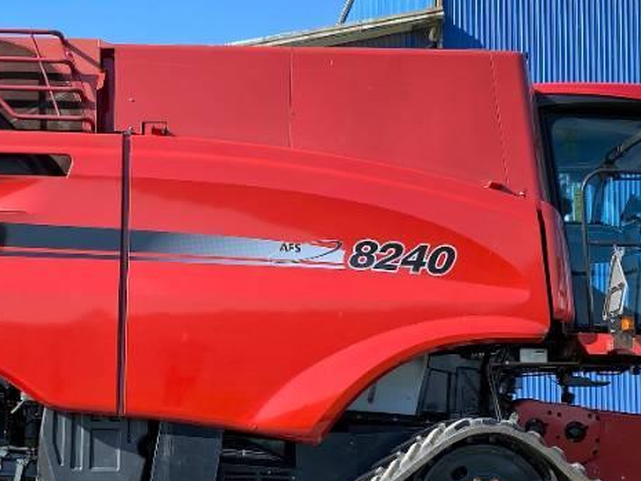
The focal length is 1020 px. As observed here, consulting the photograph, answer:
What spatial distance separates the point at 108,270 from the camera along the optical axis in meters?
5.05

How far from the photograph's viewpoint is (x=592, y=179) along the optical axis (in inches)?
244

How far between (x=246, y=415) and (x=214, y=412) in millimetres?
161

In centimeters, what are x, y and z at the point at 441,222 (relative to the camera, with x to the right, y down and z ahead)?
(62, -9, 539)

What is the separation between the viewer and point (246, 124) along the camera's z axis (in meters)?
5.64

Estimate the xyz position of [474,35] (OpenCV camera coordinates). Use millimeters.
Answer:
(2405, -3239, 16765)

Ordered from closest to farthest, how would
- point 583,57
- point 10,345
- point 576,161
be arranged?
point 10,345
point 576,161
point 583,57

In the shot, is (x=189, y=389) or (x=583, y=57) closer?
(x=189, y=389)

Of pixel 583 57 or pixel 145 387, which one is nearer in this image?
pixel 145 387

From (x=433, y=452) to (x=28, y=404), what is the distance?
2.16 m

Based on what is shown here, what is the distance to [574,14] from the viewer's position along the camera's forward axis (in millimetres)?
17131

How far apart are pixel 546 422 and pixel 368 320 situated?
6.16ft

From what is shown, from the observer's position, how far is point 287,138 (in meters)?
5.64

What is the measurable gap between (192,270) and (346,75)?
4.86ft

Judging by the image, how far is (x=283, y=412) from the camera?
510cm

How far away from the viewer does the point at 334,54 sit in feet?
19.1

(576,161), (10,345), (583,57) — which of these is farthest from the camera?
(583,57)

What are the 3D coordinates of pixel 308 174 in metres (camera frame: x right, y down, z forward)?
(-0.07, -0.34, 5.33)

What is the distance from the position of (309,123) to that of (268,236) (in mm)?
804

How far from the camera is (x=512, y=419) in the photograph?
5.65m

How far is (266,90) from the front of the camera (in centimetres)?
570

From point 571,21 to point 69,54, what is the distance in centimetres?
1291
